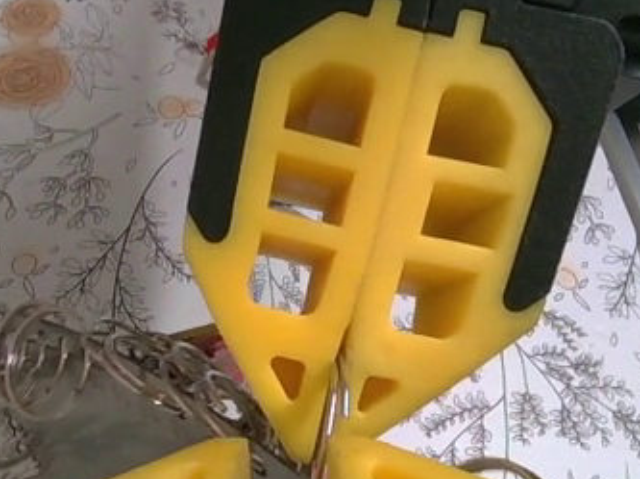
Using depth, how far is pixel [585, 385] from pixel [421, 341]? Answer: Roughly 18.7 cm
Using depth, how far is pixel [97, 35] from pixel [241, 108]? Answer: Roughly 26.9 cm
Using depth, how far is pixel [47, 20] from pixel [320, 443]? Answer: Roughly 29.5 cm
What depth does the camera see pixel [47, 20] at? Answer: Roughly 33.7 cm
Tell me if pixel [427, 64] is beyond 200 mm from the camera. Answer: Nope
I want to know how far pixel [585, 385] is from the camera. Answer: Roughly 27.0 cm
